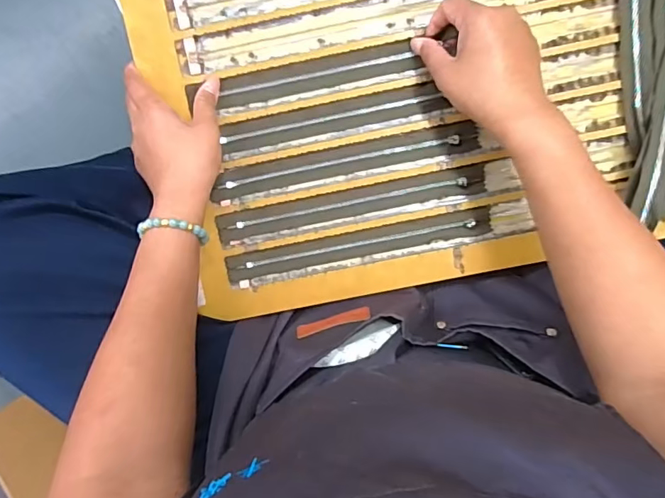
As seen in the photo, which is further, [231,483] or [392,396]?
[392,396]

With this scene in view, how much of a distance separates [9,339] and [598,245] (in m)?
0.46

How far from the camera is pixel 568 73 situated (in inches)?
17.55

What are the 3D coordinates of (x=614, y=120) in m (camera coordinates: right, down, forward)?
(0.262, -0.119, 0.450)

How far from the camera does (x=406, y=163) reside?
1.506ft

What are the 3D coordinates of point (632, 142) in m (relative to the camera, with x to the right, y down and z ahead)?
(0.276, -0.098, 0.445)

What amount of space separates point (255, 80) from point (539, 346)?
0.35m

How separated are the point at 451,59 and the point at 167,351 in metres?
0.32

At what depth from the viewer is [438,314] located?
0.46 meters

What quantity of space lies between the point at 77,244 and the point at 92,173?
0.229 feet

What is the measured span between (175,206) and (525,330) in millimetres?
318

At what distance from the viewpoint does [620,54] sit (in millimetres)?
441

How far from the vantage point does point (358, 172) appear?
1.507ft

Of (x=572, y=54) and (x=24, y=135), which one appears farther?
(x=24, y=135)

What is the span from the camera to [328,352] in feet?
1.33

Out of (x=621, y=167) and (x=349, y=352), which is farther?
(x=621, y=167)

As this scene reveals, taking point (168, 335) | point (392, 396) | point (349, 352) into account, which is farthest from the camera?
point (349, 352)

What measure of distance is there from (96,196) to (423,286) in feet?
1.04

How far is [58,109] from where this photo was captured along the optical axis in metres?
1.04

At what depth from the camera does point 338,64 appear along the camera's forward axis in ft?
1.48

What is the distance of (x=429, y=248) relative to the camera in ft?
1.54

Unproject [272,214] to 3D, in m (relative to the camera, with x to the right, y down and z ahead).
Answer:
(-0.057, -0.033, 0.465)

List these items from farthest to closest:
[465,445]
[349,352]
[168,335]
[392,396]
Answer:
[349,352] > [168,335] > [392,396] > [465,445]
